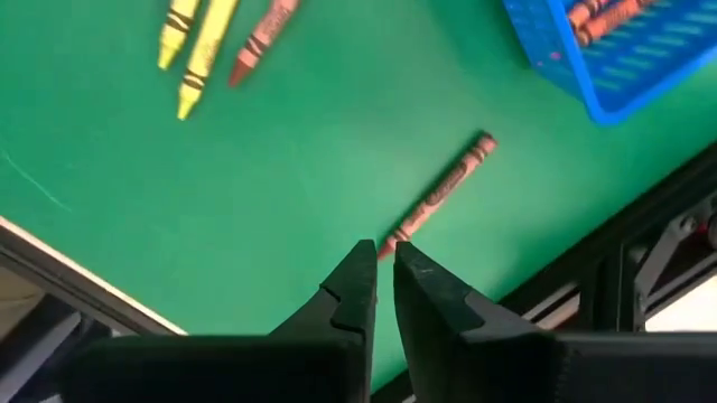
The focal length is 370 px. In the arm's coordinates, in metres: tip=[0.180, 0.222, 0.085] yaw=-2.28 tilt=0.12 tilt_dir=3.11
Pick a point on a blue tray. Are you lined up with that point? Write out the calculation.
Blue tray: pixel (627, 90)
Spot straight below the gripper: (363, 159)
Error right in the image ≈ 0.097 m
Error up in the image ≈ 0.041 m
Image right, in the arm's axes = (cos(yaw), sin(yaw)) = (cos(-2.28), sin(-2.28)) = (-0.651, -0.759)
Image up, in the arm's axes = (-sin(yaw), cos(yaw)) = (0.759, -0.651)
Move = error right × image right + error up × image up = 0.097 × (-0.651, -0.759) + 0.041 × (0.759, -0.651) = (-0.032, -0.100) m
New position = tip + move = (0.180, 0.222) + (-0.032, -0.100) = (0.148, 0.122) m
Length of the move = √((-0.032)² + (-0.100)²) = 0.105 m
Lined up (within 0.02 m)? 0.105 ≥ 0.02, so no
